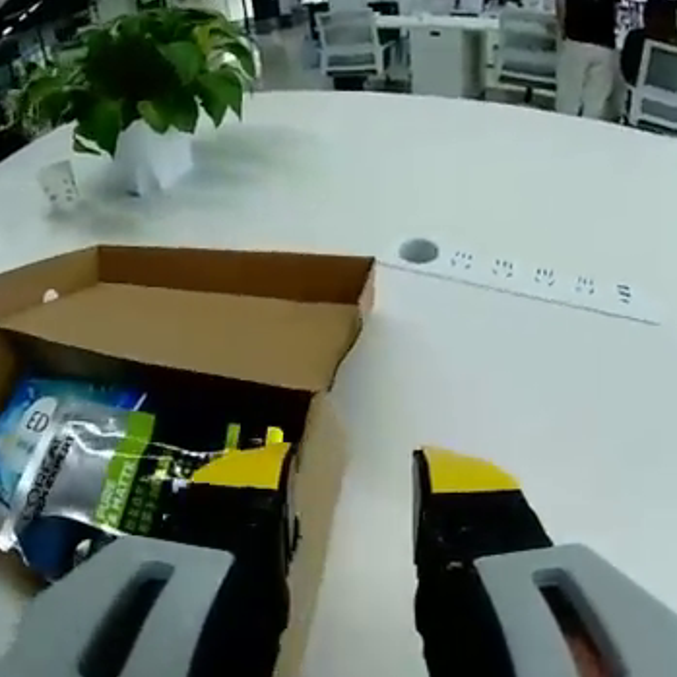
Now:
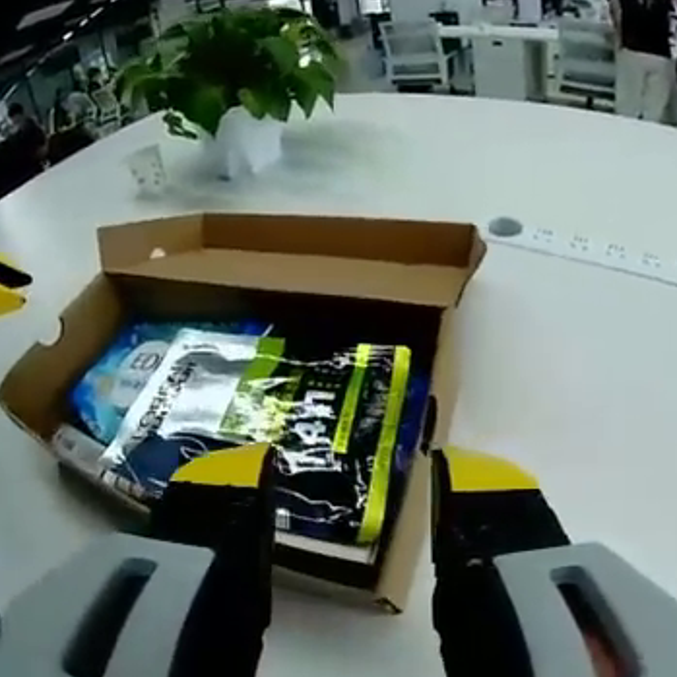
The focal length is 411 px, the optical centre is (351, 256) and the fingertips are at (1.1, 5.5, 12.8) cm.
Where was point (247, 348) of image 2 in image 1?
[120, 422]
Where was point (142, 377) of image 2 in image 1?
[34, 441]
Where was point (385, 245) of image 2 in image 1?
[278, 281]
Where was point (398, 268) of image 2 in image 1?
[289, 308]
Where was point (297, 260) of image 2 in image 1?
[186, 303]
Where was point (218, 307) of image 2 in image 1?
[102, 364]
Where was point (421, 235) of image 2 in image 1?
[316, 271]
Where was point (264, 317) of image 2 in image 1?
[139, 384]
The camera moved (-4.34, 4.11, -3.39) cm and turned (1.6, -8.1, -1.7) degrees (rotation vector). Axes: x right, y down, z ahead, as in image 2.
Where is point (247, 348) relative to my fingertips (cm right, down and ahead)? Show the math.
Same point in image 1: (120, 422)
Lens distortion: too large to triangulate
Depth by eye ≈ 24.7 cm
Right of the camera ≈ -6.5 cm
Down from the camera ≈ 5.7 cm
From the fingertips = (right, down, depth) - fingertips = (-6.5, 5.7, 24.7) - (1.1, 5.5, 12.8) = (-7.6, 0.2, 11.9) cm
Would the fingertips close on that exact spot? no
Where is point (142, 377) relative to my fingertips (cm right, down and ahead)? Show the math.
Same point in image 1: (34, 441)
Lens distortion: too large to triangulate
Depth by eye ≈ 26.8 cm
Right of the camera ≈ -15.6 cm
Down from the camera ≈ 9.0 cm
From the fingertips = (right, down, depth) - fingertips = (-15.6, 9.0, 26.8) - (1.1, 5.5, 12.8) = (-16.7, 3.5, 14.0) cm
Would the fingertips close on that exact spot? no
